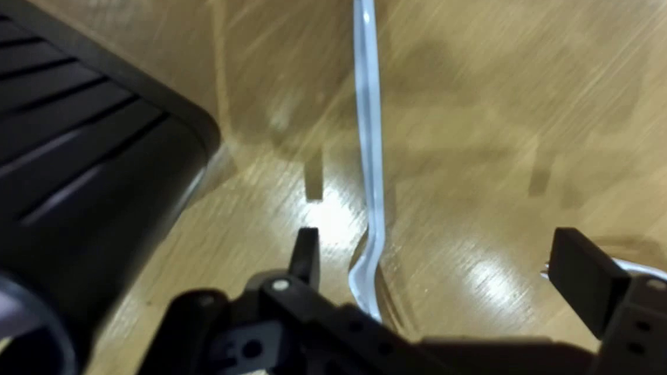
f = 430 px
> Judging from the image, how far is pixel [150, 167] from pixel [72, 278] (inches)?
approximately 1.8 in
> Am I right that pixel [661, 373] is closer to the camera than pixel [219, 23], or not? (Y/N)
Y
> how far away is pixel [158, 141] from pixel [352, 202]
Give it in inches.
approximately 3.3 in
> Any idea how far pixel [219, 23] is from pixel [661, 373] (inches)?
approximately 6.1 in
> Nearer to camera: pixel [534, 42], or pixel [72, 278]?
pixel [72, 278]
